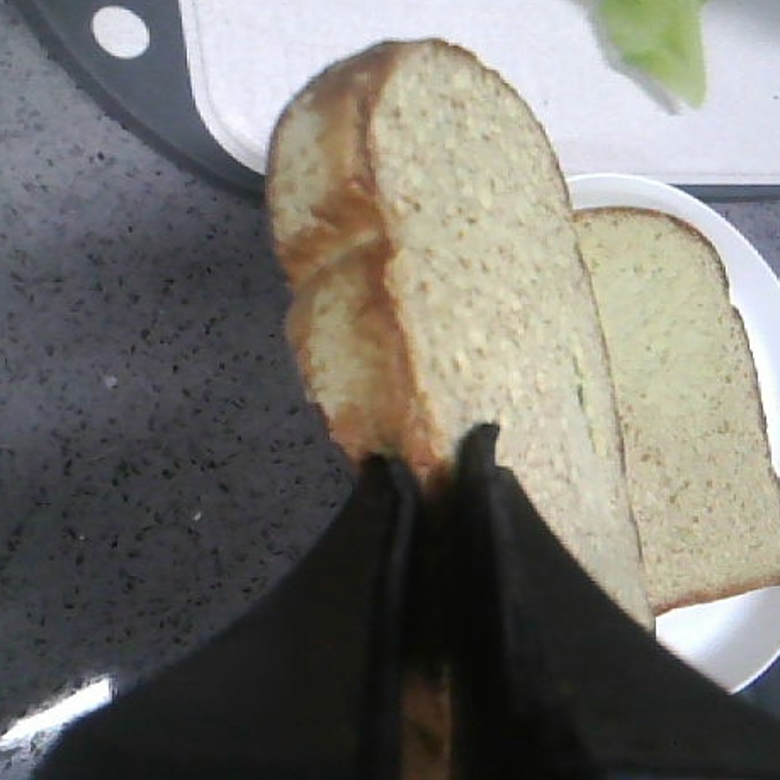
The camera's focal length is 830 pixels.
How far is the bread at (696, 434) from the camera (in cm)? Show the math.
Actual size: about 14.0 cm
Edges: (653, 213), (728, 595)
Apparent size = sqrt((728 - 653)^2 + (595 - 213)^2) = 389 px
Depth = focal length * actual size / apparent size = 830 * 14.0 / 389 = 29.9 cm
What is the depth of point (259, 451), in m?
0.242
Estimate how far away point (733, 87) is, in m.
0.377
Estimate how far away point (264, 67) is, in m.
0.263
